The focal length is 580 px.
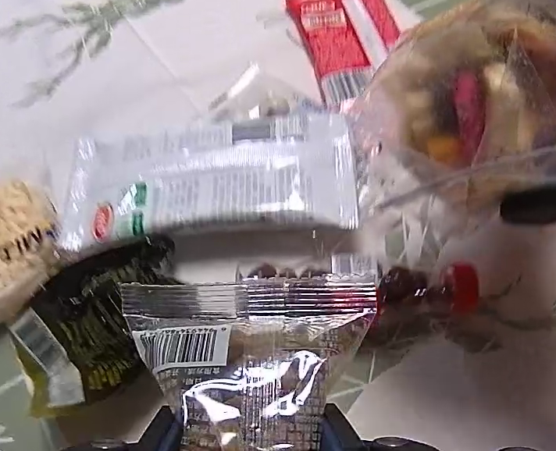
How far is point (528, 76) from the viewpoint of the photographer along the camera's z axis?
0.137 m

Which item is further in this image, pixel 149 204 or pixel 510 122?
pixel 149 204

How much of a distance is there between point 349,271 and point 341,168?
52 mm

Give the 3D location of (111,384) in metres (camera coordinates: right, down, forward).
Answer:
(-0.067, 0.063, 0.223)

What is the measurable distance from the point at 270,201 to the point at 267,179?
0.011m

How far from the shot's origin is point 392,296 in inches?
8.72

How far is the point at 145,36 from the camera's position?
1.169 feet

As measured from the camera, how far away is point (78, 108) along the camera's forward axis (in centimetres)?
32.7

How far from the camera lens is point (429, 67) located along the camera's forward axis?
0.151m

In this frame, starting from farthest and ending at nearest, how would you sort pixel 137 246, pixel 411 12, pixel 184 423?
pixel 411 12 > pixel 137 246 > pixel 184 423

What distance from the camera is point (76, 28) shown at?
14.65 inches

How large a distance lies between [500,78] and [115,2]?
322mm

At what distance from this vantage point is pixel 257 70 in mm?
325

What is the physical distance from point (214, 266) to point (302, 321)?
0.392 feet

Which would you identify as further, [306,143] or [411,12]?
[411,12]

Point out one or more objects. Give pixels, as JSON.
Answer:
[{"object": "clear nut packet", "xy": [252, 385]}]

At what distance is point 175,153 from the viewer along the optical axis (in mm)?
265

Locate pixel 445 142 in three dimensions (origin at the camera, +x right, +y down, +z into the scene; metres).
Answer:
(0.044, -0.022, 0.148)
